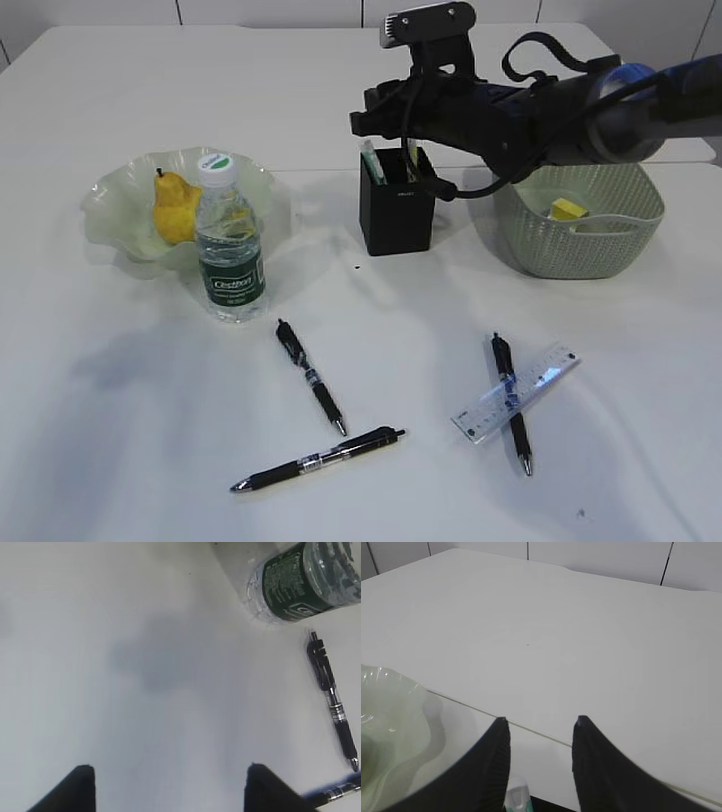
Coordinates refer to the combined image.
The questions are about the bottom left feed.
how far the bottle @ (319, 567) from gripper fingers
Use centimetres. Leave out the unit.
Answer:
20.7
